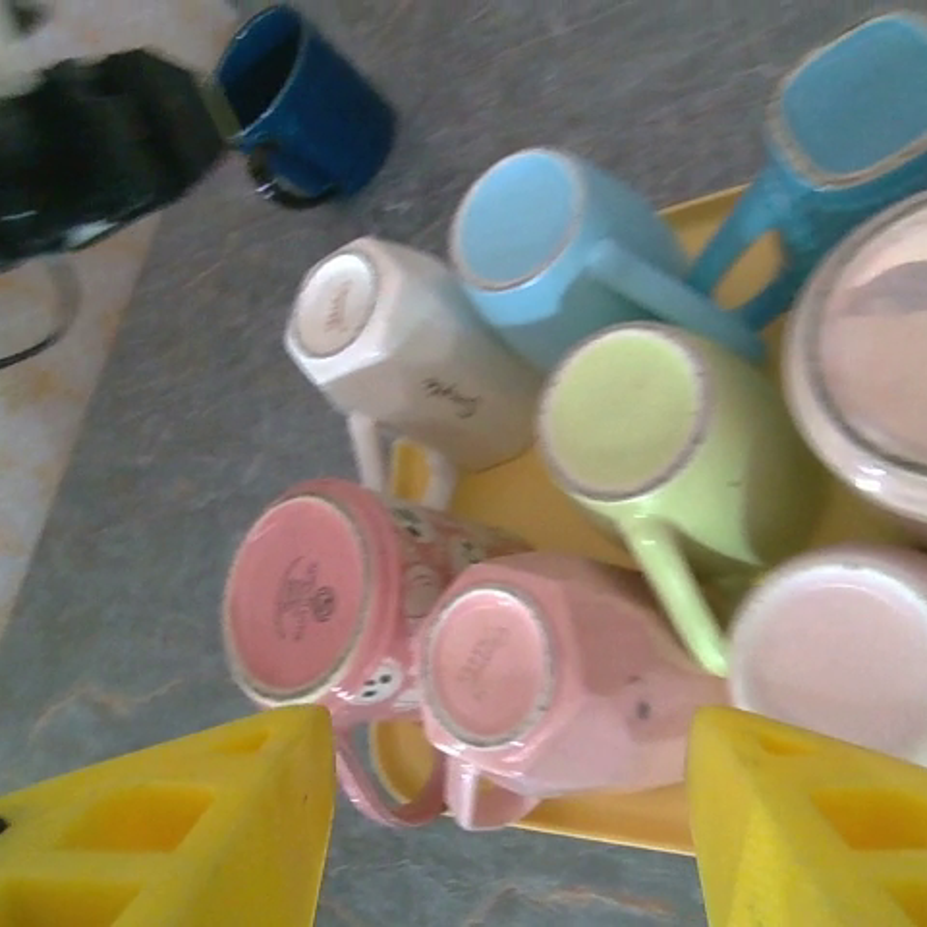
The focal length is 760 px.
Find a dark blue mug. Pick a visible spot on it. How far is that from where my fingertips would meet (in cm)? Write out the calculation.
Where the fingertips would meet: pixel (513, 741), depth ≈ 9.3 cm
Dark blue mug: pixel (300, 97), depth ≈ 43.0 cm
Forward = object depth - fingertip depth = 43.0 - 9.3 = 33.7 cm
Right of the fingertips ≈ -12.1 cm
Down from the fingertips ≈ -24.1 cm
Straight-line distance = sqrt(forward^2 + right^2 + down^2) = sqrt(33.7^2 + (-12.1)^2 + (-24.1)^2) = 43.2 cm
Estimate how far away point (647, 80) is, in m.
0.391
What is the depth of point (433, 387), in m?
0.309
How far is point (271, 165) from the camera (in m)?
0.438
